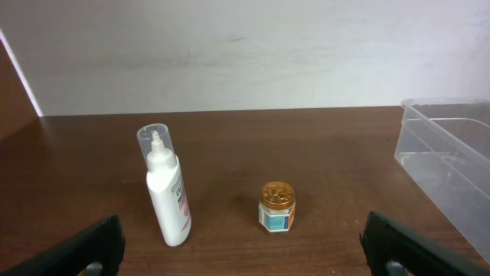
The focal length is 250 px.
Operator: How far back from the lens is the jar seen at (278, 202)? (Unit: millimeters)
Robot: Roughly 279 millimeters.
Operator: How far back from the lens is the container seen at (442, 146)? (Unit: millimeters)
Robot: Roughly 306 millimeters.
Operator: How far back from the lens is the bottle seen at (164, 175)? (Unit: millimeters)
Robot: Roughly 240 millimeters.
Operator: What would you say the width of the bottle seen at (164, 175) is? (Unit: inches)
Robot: Roughly 1.3 inches.
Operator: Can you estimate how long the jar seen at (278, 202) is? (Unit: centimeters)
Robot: Roughly 6.0 centimeters.
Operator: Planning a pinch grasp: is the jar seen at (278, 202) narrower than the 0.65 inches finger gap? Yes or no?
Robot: No.
